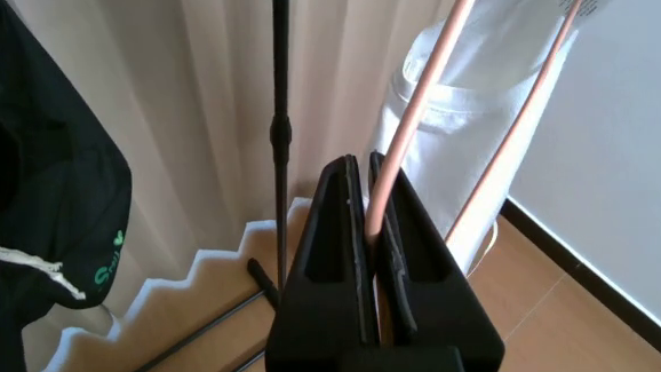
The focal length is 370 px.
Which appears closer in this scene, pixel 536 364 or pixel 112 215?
pixel 112 215

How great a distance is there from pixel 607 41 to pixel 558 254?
79.9cm

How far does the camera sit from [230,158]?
1.007 metres

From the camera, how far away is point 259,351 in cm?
110.2

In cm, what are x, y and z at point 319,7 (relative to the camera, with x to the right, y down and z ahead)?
(-2.2, -38.2, 79.1)

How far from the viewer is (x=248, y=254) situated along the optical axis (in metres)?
1.318

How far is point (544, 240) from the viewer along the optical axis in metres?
1.475

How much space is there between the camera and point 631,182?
116.4cm

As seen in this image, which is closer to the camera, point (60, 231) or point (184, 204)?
point (60, 231)

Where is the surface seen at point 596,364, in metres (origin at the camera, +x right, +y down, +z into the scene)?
(0.872, 0.586, 1.182)

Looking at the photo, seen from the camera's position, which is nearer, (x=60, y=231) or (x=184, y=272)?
(x=60, y=231)

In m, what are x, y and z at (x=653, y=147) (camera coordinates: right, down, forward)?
(0.963, -0.116, 1.075)

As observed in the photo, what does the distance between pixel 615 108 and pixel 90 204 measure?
4.522ft

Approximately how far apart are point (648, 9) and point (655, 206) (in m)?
0.587

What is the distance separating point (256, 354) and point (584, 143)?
1277mm

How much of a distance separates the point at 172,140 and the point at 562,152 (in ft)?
4.253

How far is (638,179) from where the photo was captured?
1.143m

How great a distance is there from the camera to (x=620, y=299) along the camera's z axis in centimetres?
128.8

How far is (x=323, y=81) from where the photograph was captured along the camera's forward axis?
0.971 metres

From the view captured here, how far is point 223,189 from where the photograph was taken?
1.080m

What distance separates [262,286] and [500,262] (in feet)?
2.955
